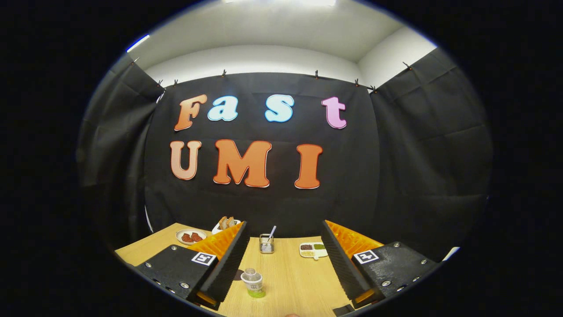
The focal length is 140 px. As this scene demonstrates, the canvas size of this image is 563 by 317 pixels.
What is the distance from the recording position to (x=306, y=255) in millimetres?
564

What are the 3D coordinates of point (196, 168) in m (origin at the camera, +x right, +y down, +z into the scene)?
(-0.587, 0.031, 0.826)

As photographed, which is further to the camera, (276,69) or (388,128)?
(276,69)

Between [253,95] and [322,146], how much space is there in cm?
61.9

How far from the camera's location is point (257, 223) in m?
0.800

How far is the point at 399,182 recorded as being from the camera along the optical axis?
2.278 ft

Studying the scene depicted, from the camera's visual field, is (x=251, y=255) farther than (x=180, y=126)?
No

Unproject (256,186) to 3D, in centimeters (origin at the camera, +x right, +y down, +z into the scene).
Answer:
(-16.7, 15.0, 81.1)

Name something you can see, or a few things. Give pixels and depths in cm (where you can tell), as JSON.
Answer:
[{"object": "wire holder", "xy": [267, 244]}, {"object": "divided dish", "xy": [313, 249], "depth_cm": 61.4}, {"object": "wooden table", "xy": [290, 281]}, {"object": "small bottle", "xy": [254, 282]}]

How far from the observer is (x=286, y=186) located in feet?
2.677

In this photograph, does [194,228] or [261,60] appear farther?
[261,60]

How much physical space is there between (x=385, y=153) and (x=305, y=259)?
90.5 cm

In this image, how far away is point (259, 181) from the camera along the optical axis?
81.3 cm

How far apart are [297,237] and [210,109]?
45.68 inches

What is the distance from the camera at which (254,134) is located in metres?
0.844

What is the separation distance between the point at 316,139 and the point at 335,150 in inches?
5.63

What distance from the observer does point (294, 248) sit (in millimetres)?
659

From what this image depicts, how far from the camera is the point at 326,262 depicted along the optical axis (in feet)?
1.643
